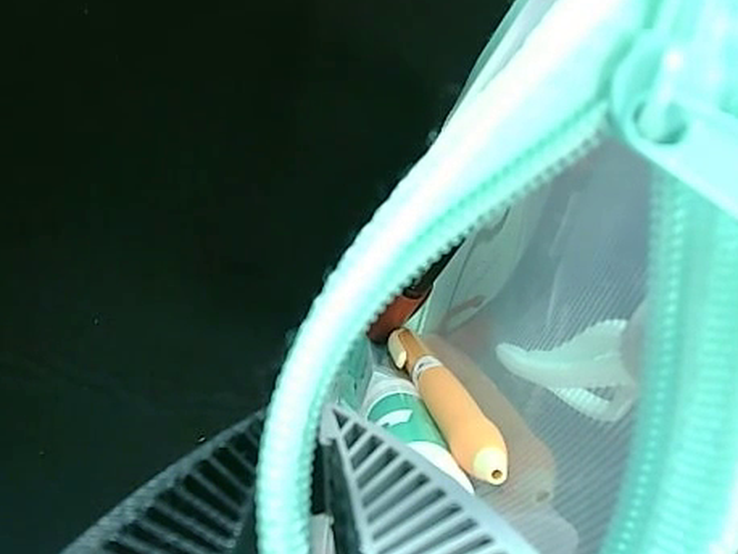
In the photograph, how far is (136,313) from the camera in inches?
9.04

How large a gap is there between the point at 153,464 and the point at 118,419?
0.018 metres

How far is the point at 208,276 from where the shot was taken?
0.229 meters

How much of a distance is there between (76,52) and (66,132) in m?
0.024

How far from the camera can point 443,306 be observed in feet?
0.721

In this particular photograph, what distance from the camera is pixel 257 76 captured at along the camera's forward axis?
0.738 ft

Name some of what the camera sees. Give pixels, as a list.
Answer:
- mint-green mesh pouch (664,379)
- orange pen (451,406)

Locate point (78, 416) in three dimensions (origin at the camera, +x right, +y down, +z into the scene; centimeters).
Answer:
(-9.3, 4.4, 23.2)

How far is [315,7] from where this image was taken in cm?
22.4

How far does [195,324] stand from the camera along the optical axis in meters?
0.230

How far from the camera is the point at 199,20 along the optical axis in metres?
0.224

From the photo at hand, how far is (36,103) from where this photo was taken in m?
0.225

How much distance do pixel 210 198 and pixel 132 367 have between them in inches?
2.33

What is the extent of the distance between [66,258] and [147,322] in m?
0.032

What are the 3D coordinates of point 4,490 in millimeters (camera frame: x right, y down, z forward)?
(-117, 69, 233)
